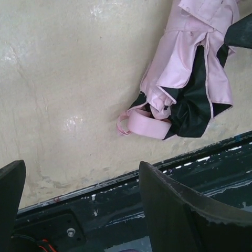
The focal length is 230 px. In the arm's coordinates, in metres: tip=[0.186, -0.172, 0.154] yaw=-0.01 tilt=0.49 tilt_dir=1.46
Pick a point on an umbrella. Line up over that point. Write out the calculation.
Umbrella: pixel (188, 78)
Where the gripper would land: (79, 105)
Error right in the image ≈ 0.105 m
Error up in the image ≈ 0.043 m
Image right, in the arm's axes = (cos(yaw), sin(yaw)) = (cos(-0.01), sin(-0.01)) = (1.000, -0.010)
Image up, in the arm's axes = (-sin(yaw), cos(yaw)) = (0.010, 1.000)
Move = error right · image right + error up · image up = 0.105 · (1.000, -0.010) + 0.043 · (0.010, 1.000) = (0.105, 0.042) m
Goal = tip + move = (0.186, -0.172) + (0.105, 0.042) = (0.291, -0.130) m
Distance to move = √(0.105² + 0.042²) = 0.113 m
Already lined up (within 0.02 m)? 0.113 ≥ 0.02, so no
